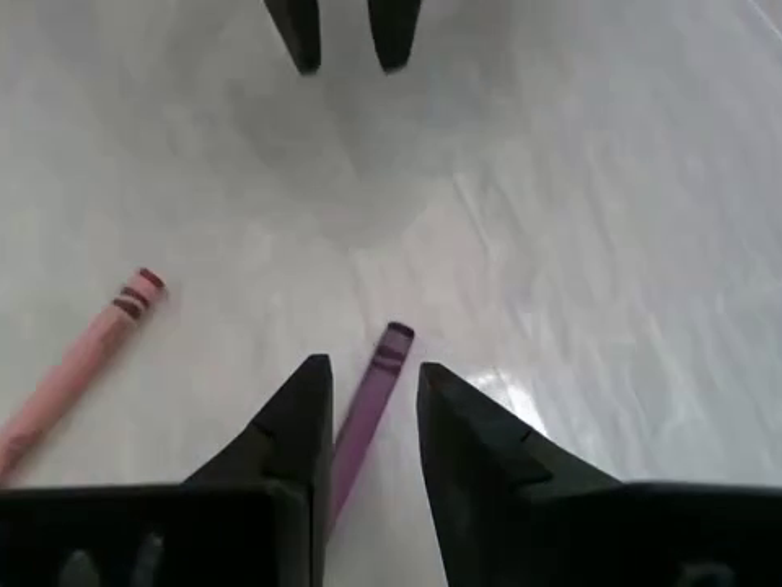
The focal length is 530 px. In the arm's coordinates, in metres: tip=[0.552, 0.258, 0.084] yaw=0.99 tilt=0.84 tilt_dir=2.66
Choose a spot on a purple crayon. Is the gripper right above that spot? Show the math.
Purple crayon: pixel (378, 385)
Going straight down, the gripper lands at: (379, 451)
Gap right in the picture ≈ 0.000 m
Gap up in the picture ≈ 0.019 m
Picture right, in the arm's axes = (cos(yaw), sin(yaw)) = (cos(0.99), sin(0.99)) = (0.549, 0.836)
Picture up, in the arm's axes = (-sin(yaw), cos(yaw)) = (-0.836, 0.549)
Move = gap right × picture right + gap up × picture up = 0.000 × (0.549, 0.836) + 0.019 × (-0.836, 0.549) = (-0.016, 0.010) m
New position = tip + move = (0.552, 0.258) + (-0.016, 0.010) = (0.536, 0.268) m
Distance to move = √((-0.016)² + 0.010²) = 0.019 m
Lined up (within 0.02 m)? 0.019 < 0.02, so yes
